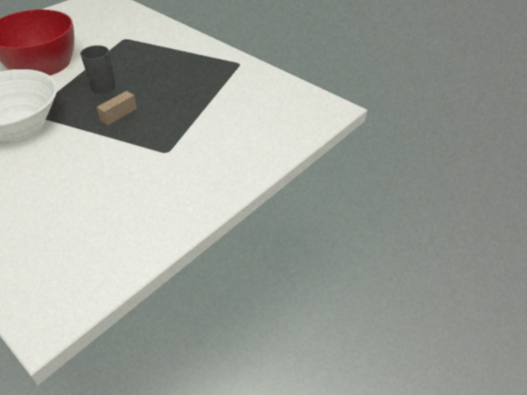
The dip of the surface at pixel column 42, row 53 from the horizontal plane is 82 deg.
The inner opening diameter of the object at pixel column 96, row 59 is 5.0 cm.
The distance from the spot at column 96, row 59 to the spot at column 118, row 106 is 10.4 cm.
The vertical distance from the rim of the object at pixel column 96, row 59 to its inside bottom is 7.4 cm.
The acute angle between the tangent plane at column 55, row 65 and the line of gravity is 23 deg.
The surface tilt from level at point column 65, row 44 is 81 deg.
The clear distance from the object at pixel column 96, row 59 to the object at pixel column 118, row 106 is 6.3 cm.
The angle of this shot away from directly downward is 44 deg.
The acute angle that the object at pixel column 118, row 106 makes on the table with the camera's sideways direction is 51 deg.
